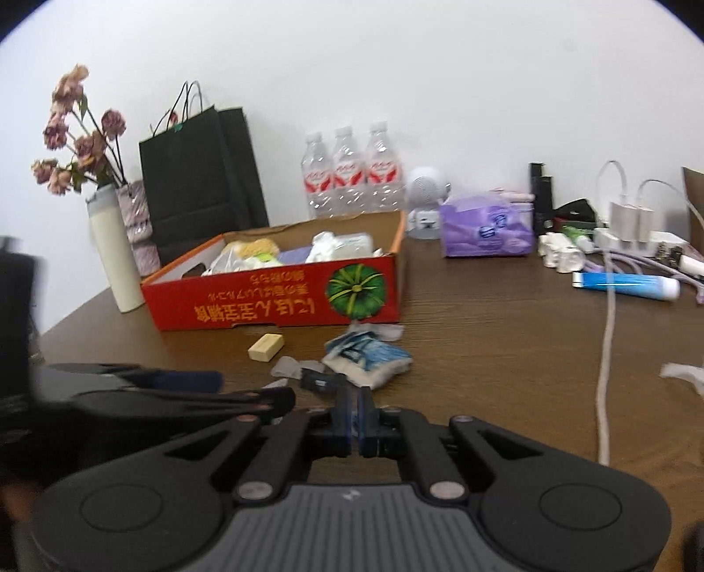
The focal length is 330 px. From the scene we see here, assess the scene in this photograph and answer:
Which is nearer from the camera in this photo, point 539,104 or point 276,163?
point 539,104

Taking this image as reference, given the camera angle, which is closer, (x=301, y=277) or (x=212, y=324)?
(x=301, y=277)

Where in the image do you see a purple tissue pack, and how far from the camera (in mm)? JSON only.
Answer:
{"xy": [484, 229], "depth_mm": 428}

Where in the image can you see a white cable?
[607,343]

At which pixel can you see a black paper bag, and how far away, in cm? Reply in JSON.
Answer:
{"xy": [198, 176], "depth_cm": 55.6}

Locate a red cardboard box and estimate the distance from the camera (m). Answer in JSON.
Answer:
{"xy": [273, 299], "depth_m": 0.330}

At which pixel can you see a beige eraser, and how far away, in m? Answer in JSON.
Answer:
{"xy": [265, 346], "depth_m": 0.298}

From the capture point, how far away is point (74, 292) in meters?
0.98

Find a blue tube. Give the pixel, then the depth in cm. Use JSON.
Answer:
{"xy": [625, 284], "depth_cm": 29.0}

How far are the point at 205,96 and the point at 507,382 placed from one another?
0.80 metres

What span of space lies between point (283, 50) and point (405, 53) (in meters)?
0.25

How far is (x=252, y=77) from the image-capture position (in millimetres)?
539

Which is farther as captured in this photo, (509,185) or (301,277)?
(509,185)

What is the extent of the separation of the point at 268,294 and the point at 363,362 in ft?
0.45

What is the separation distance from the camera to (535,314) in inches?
11.61

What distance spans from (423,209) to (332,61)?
1.174ft

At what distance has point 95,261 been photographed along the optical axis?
2.855 ft

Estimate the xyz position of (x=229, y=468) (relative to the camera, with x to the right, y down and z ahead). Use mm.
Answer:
(-29, 35, 66)

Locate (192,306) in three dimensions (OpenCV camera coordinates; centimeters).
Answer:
(-18.9, -1.2, 35.5)

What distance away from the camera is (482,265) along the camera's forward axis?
42.5cm

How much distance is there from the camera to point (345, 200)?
59.5 centimetres

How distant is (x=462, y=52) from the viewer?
44.6cm

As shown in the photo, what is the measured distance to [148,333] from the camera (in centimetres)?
39.5
